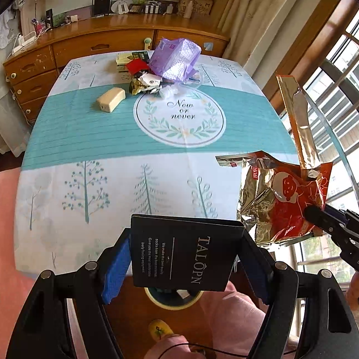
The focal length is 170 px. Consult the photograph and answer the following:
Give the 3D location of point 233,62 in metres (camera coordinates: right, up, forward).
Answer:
(0.226, 0.506, 0.576)

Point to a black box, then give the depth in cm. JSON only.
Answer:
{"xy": [188, 255], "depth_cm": 10.3}

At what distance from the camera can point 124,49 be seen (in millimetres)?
595

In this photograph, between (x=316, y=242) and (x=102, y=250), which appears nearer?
(x=102, y=250)

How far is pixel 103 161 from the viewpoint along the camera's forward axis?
27.3 centimetres

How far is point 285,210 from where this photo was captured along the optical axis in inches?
6.09

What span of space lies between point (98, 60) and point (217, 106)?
0.44 metres

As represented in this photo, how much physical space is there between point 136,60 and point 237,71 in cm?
38.6

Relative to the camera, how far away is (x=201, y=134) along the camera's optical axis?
337 millimetres

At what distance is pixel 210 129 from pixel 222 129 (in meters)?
0.03

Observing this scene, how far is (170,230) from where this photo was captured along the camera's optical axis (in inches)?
3.98

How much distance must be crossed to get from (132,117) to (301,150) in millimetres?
305

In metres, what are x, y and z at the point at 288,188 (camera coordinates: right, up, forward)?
(0.116, -0.009, 0.154)

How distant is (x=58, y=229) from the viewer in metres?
0.21

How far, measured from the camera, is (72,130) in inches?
11.44

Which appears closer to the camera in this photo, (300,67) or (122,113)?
(122,113)

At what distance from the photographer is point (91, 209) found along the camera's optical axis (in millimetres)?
235

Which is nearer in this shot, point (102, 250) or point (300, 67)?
point (102, 250)
